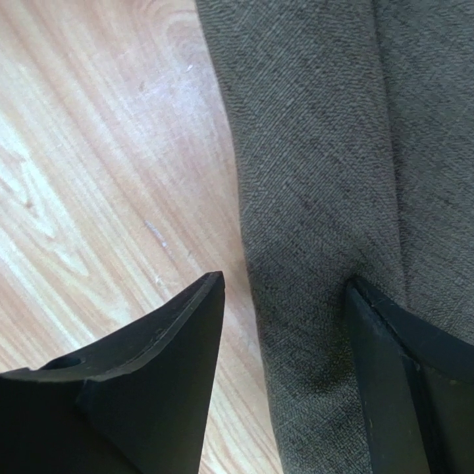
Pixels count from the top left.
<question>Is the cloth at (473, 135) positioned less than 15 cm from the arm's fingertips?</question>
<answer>Yes.</answer>
